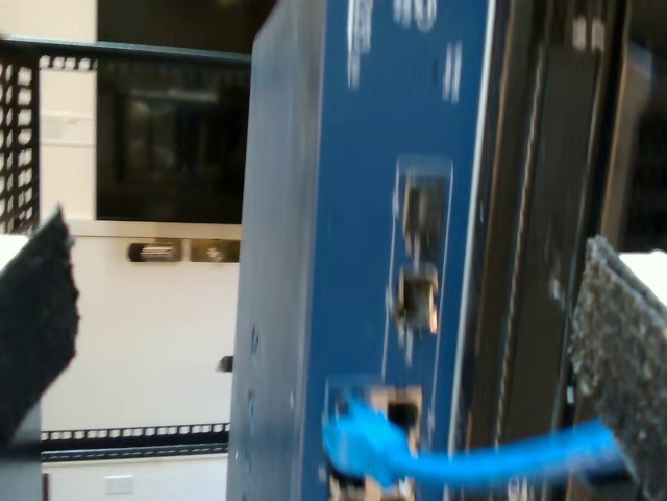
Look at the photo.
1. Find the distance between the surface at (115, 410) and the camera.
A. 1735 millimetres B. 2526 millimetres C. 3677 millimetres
A.
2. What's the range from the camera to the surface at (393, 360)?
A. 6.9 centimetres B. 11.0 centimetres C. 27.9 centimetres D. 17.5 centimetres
D.
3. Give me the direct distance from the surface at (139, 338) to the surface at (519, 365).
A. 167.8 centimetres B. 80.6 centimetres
A.
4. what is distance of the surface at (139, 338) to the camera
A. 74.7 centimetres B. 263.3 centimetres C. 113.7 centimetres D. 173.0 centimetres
D.
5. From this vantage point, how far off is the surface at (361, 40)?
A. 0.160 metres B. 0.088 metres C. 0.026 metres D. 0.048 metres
A.
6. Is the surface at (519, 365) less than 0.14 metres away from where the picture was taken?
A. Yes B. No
B.
